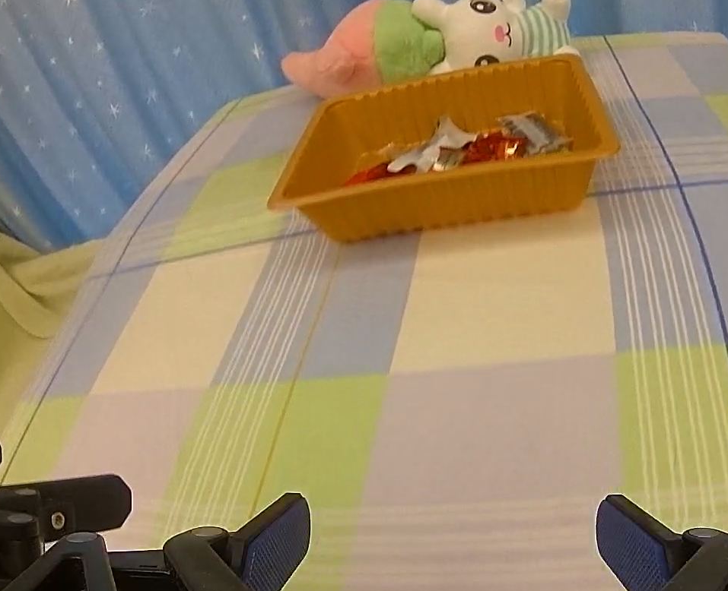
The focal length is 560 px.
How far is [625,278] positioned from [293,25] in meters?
0.744

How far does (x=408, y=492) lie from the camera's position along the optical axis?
0.306 m

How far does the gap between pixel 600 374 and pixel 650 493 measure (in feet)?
0.278

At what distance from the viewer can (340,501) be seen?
316 millimetres

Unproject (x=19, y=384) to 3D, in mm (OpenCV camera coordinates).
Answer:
(-874, 188, 1227)

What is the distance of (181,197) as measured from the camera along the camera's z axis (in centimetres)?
70.5

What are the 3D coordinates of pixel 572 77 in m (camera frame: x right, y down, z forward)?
(0.187, -0.211, 0.484)

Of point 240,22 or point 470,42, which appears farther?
point 240,22

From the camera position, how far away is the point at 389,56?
62.3 cm

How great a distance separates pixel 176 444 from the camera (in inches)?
15.68

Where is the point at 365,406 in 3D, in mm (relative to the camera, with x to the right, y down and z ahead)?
(0, 71, 363)

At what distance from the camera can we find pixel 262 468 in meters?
0.355

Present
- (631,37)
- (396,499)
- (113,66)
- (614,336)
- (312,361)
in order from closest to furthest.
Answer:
(396,499) < (614,336) < (312,361) < (631,37) < (113,66)

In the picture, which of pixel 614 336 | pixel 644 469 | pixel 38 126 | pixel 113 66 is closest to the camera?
pixel 644 469

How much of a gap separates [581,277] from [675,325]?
0.260 ft

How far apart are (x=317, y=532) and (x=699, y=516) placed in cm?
21.1

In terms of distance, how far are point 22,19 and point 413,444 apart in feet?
3.926

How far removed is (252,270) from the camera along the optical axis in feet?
1.729

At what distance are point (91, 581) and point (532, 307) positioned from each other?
34.6 centimetres

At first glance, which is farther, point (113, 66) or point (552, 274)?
point (113, 66)

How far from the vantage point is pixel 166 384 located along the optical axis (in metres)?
0.452

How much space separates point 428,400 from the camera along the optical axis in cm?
35.0
